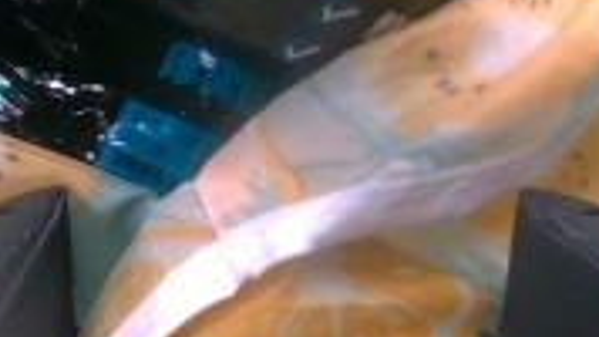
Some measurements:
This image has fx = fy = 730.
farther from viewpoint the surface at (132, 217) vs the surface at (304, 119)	surface at (304, 119)
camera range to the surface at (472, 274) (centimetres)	11.1
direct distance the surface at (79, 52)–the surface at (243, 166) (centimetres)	3.6
